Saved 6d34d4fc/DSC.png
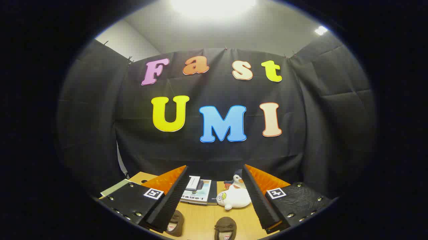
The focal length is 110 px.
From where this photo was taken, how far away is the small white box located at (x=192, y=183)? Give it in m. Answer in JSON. {"answer_m": 0.55}
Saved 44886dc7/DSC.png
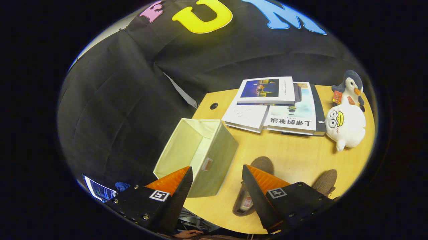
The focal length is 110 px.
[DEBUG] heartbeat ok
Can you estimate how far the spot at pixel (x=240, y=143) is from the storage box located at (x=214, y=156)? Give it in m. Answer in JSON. {"answer_m": 0.17}
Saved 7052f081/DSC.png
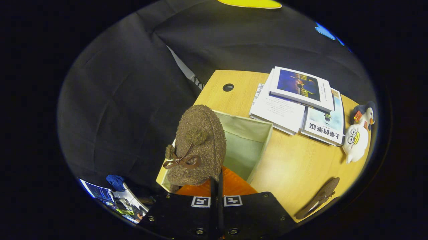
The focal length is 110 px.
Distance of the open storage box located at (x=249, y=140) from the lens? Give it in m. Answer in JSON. {"answer_m": 0.37}
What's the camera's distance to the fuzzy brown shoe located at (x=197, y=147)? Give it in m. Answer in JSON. {"answer_m": 0.12}
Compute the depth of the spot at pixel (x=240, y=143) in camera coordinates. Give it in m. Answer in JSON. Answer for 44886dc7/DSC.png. {"answer_m": 0.42}
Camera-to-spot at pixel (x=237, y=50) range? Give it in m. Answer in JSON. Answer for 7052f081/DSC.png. {"answer_m": 0.44}
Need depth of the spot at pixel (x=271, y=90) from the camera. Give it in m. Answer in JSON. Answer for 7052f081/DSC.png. {"answer_m": 0.31}
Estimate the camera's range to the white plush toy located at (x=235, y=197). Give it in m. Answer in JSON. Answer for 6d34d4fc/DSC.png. {"answer_m": 0.40}
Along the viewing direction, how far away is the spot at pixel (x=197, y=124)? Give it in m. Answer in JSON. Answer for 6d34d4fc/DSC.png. {"answer_m": 0.80}
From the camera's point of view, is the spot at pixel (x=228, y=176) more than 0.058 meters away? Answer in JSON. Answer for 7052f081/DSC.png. {"answer": true}
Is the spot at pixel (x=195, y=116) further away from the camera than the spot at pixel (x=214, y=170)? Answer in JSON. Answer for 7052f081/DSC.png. {"answer": true}
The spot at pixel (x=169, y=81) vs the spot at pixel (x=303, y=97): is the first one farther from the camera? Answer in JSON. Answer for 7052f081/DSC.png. {"answer": true}
